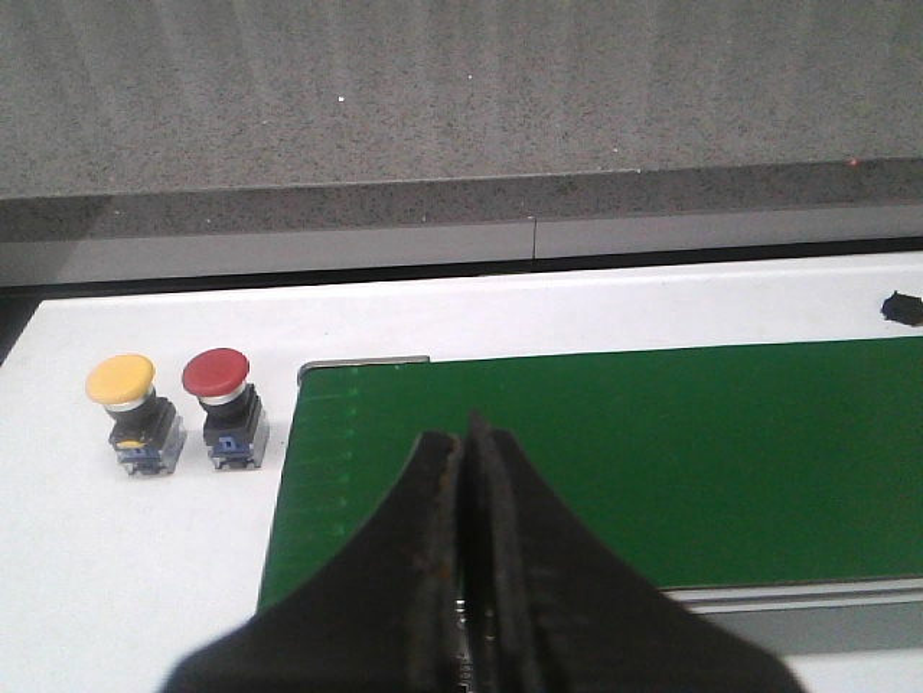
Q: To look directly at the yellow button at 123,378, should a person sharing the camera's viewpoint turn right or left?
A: left
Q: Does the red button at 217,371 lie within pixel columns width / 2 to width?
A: no
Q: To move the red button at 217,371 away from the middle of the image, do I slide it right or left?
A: left
